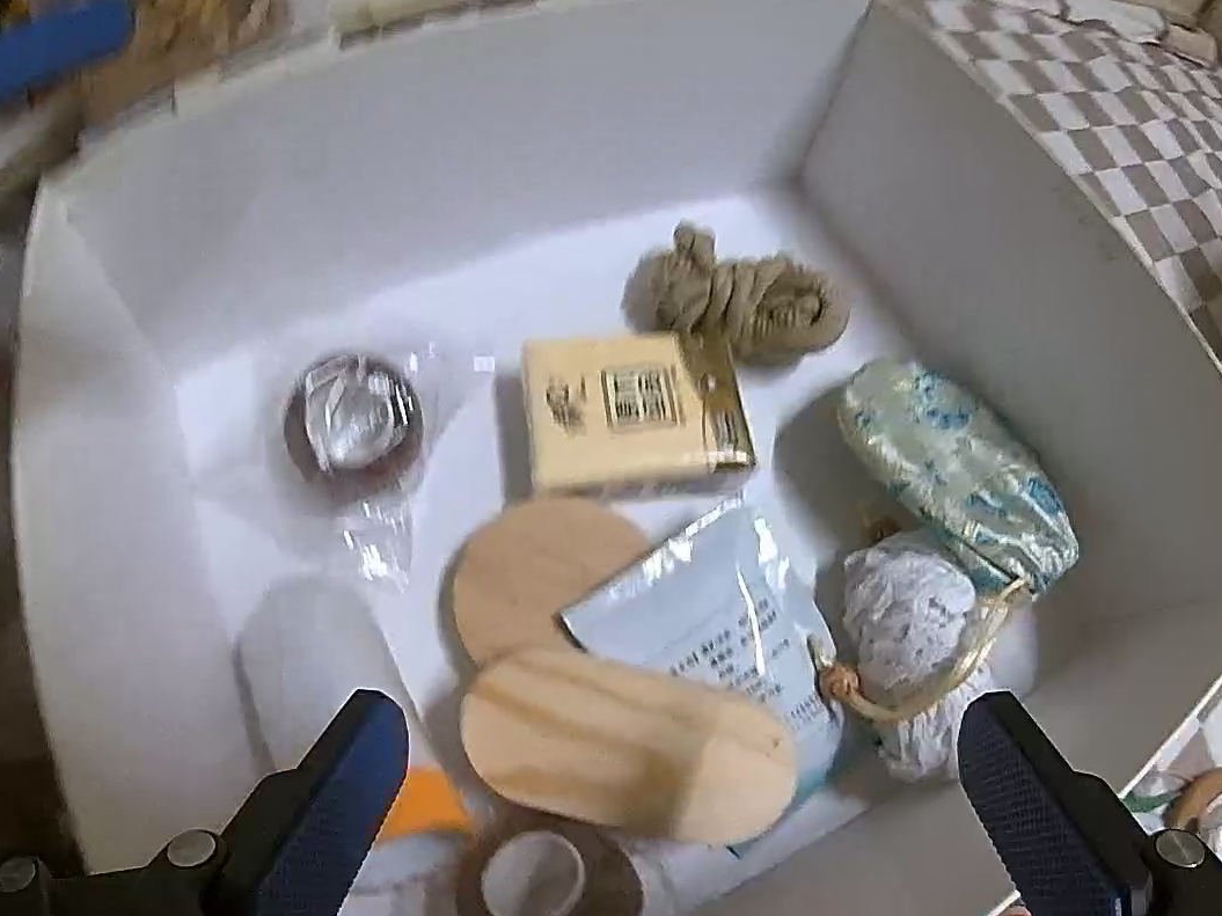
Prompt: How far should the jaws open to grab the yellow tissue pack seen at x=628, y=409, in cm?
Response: I'd say 7.2 cm.

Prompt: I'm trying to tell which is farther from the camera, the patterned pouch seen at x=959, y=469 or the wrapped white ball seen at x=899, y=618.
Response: Probably the patterned pouch.

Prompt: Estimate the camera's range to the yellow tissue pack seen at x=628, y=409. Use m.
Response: Approximately 0.232 m.

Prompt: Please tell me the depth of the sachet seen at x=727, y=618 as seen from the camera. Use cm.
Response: Close to 21.1 cm.

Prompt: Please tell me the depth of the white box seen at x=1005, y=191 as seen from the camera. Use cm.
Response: It's 22.5 cm away.

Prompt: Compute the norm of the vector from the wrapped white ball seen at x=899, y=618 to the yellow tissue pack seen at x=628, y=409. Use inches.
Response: Around 4.3 in.

